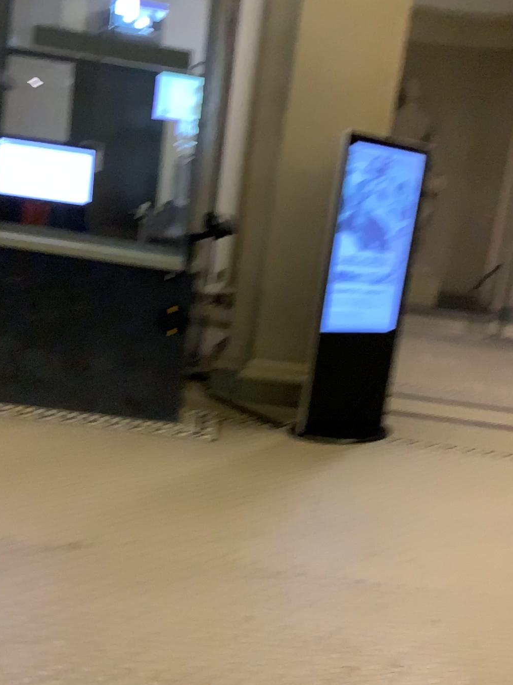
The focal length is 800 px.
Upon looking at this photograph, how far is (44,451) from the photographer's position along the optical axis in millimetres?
3910

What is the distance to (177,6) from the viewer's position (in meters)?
4.65

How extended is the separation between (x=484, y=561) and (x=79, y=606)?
1.69 metres

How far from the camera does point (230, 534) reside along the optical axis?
3.28m

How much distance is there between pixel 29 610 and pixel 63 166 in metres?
2.92

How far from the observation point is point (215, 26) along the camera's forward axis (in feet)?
14.5

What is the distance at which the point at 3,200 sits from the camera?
4.68 metres

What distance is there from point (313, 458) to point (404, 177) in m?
1.76

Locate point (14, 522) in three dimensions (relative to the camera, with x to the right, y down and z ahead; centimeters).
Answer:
(-93, 70, 311)

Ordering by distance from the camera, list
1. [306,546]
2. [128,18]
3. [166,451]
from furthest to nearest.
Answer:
[128,18]
[166,451]
[306,546]

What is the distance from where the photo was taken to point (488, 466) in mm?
4569

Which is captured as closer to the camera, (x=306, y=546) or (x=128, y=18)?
(x=306, y=546)

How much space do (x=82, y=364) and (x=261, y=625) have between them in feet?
8.11

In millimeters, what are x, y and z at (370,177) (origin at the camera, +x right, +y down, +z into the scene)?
(661, -951, 4642)

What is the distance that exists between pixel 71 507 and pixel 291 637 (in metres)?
1.19

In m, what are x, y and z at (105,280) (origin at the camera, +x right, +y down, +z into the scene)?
(-0.87, -0.36, 4.62)

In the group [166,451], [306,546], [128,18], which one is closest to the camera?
[306,546]

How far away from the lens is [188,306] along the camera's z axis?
465 centimetres

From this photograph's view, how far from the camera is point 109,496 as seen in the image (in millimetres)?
3488

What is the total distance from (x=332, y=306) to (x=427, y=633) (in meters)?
2.44

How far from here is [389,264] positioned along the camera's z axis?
16.0 feet

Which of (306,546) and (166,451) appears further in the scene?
(166,451)
